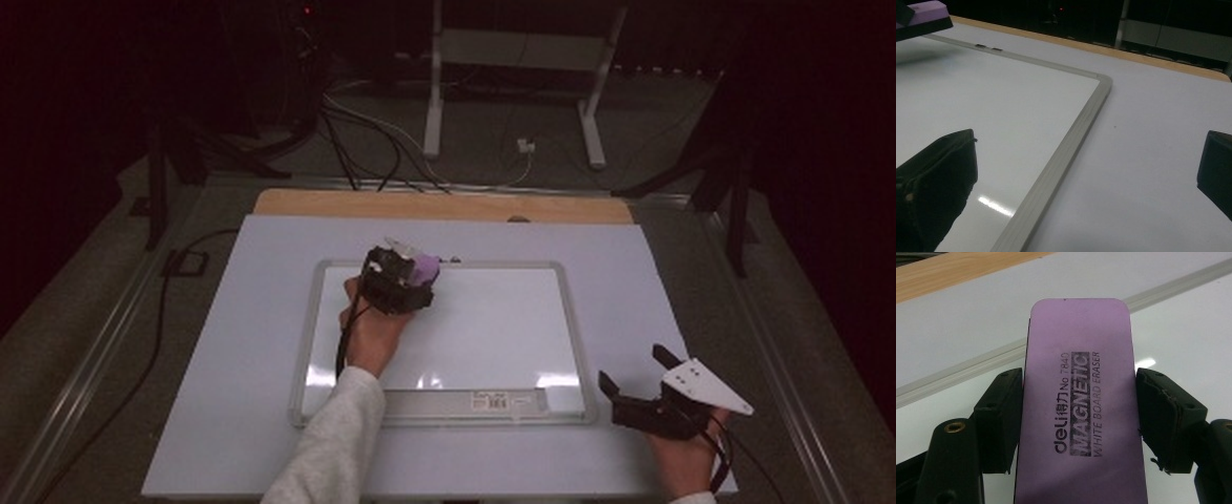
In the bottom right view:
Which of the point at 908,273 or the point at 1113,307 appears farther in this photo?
the point at 908,273

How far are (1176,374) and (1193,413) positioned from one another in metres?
0.129

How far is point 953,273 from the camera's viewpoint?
275 mm

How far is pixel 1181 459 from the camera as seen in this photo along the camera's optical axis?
6.9cm

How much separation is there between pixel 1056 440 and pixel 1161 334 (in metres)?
0.159

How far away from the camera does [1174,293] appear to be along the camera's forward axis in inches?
8.78

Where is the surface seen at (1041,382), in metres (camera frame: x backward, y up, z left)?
(-0.092, -0.002, 0.009)

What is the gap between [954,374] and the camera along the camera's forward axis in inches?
7.19

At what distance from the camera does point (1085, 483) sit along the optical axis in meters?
0.077

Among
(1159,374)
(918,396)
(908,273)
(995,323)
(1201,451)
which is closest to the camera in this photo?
(1201,451)

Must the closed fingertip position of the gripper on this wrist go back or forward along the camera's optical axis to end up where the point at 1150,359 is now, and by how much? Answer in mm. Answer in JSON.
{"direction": "forward", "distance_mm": 76}

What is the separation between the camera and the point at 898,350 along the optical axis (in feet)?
0.680

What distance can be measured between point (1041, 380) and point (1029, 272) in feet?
0.667

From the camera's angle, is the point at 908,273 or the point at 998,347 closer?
the point at 998,347

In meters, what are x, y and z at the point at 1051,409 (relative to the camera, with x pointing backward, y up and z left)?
(-0.087, -0.012, 0.005)

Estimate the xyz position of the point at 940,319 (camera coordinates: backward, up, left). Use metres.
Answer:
(-0.224, 0.058, 0.124)

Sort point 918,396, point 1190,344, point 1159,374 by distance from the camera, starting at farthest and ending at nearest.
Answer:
point 1190,344, point 918,396, point 1159,374

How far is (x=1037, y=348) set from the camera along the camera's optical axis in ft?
0.323

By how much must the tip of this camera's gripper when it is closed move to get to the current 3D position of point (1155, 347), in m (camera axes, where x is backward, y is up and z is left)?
(-0.081, 0.034, -0.071)

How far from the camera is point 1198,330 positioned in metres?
0.203

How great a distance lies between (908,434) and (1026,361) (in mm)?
126

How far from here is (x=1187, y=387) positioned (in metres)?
0.177

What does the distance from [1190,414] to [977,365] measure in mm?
163

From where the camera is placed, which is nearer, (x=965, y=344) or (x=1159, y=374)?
(x=1159, y=374)

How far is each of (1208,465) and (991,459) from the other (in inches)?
2.48

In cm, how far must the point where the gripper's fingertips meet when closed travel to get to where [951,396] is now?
11.3

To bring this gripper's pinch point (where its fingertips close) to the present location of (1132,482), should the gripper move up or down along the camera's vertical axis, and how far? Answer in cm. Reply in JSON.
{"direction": "down", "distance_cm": 2.8}
